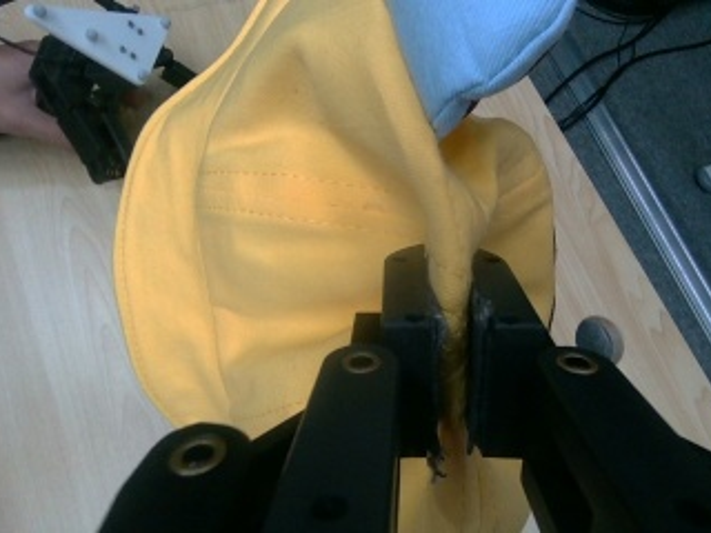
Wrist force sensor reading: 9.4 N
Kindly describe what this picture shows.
The picture shows a black gripper pinching a yellow fabric item with a light blue part above a pale wooden surface, with a hand and a black device at the upper left and cables over a dark floor at the upper right.

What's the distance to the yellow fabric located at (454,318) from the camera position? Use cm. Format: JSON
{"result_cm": 9.0}

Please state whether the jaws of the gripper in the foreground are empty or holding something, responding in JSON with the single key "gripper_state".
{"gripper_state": "holding something"}

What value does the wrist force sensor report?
The wrist force sensor reports a value of 9.4 N.

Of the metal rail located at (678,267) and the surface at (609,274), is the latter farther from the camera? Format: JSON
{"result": false}

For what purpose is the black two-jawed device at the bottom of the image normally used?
It is normally used to grasp and hold objects.

